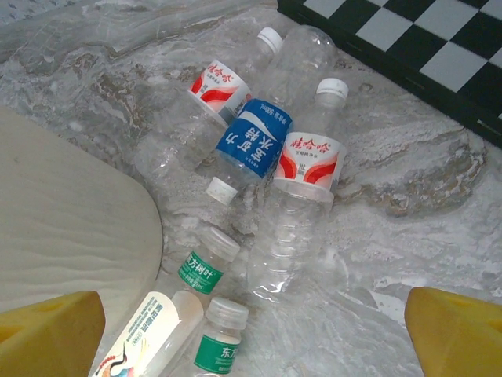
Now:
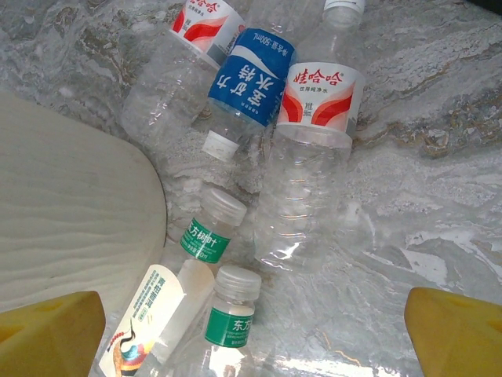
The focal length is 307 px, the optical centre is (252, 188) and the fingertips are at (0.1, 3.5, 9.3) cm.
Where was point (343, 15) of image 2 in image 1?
[331, 99]
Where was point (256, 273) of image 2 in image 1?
[243, 306]
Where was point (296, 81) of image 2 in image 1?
[292, 145]
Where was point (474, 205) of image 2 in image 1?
[427, 257]
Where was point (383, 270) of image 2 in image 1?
[354, 308]
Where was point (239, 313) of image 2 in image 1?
[228, 341]
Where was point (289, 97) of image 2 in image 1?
[286, 158]
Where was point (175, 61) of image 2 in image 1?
[190, 116]
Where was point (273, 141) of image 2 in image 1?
[269, 192]
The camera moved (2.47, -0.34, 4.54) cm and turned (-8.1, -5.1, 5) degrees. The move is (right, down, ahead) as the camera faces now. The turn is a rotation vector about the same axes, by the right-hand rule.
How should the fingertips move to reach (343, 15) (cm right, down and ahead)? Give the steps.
Match in image 1: (331, 99)
Lens distortion: small
Without the rotation = (331, 99) rotated by (8.1, 5.1, -5) degrees = (355, 38)
Parallax in y = 38 − 15 = 23 px
Pixels from centre = 38 − 188 = -150 px
Depth = (focal length × move down − pixels from centre × move ahead) ÷ parallax = (307 × (-0.34) − (-150) × 4.54) ÷ 23 = (-104.38 − (-681)) ÷ 23 = 576.62 ÷ 23 = 25.1 cm
Right of the camera ≈ 7.5 cm
Down from the camera ≈ -14.3 cm
From the fingertips = (right, down, depth) − fingertips = (7.5, -14.3, 25.1) − (0.1, 3.5, 9.3) = (7.4, -17.8, 15.8) cm
Would the fingertips close on that exact spot? no
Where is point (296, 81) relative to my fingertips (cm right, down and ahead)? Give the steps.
Match in image 1: (292, 145)
Lens distortion: small
Without the rotation = (292, 145) rotated by (8.1, 5.1, -5) degrees = (316, 94)
Parallax in x = 316 − 296 = 20 px
Pixels from centre = 316 − 252 = 64 px
Depth = (focal length × move right − pixels from centre × move ahead) ÷ parallax = (307 × 2.47 − 64 × 4.54) ÷ 20 = (758.29 − 290.56) ÷ 20 = 467.73 ÷ 20 = 23.4 cm
Right of the camera = (x − centre x) × depth ÷ focal length = (296 − 252) × 23.4 ÷ 307 = 3.4 cm
Down from the camera = (y − centre y) × depth ÷ focal length = (81 − 188) × 23.4 ÷ 307 = -8.2 cm
From the fingertips = (right, down, depth) − fingertips = (3.4, -8.2, 23.4) − (0.1, 3.5, 9.3) = (3.3, -11.7, 14.1) cm
Would the fingertips close on that exact spot? no
